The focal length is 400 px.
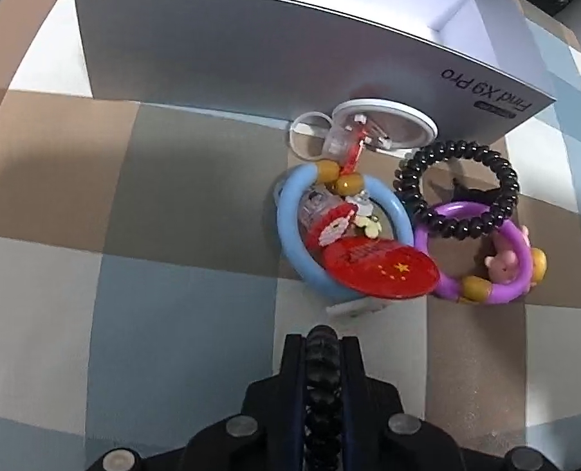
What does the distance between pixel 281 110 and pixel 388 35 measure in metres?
0.057

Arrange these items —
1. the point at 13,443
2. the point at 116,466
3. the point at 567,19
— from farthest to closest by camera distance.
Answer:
the point at 567,19 → the point at 13,443 → the point at 116,466

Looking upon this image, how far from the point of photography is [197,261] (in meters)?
0.135

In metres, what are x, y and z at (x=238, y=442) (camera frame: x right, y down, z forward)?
(-0.011, 0.040, 0.069)

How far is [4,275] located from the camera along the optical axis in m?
0.113

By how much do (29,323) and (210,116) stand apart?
0.103 meters

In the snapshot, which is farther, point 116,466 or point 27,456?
point 27,456

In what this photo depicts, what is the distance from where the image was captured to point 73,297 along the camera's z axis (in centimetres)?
11.9

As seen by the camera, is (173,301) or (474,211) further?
(474,211)

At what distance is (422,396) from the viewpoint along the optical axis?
143mm

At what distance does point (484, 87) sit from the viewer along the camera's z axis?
130mm

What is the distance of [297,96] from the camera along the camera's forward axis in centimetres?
14.5

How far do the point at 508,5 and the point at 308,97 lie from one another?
12.1 centimetres

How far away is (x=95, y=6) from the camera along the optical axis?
0.095m

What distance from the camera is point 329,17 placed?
0.105 metres

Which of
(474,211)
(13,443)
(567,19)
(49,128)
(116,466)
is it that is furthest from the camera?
(567,19)

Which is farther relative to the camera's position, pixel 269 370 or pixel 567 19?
pixel 567 19

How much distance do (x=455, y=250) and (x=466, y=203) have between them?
0.022 metres

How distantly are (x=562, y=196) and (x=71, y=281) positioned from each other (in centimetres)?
26.1

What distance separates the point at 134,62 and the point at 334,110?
7.8 cm

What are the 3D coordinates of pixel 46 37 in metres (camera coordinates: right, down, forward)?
(-0.113, -0.091, 0.140)

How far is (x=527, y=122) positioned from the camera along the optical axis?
21.3 cm

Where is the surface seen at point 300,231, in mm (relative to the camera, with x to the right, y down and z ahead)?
(3, -1, 136)
